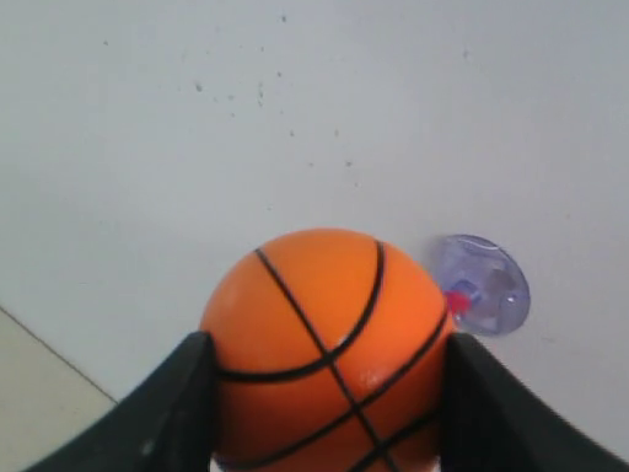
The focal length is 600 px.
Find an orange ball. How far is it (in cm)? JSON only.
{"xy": [327, 323], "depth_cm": 10.4}
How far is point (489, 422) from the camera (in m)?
0.088
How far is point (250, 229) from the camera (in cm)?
29.0
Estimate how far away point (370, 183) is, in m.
0.237
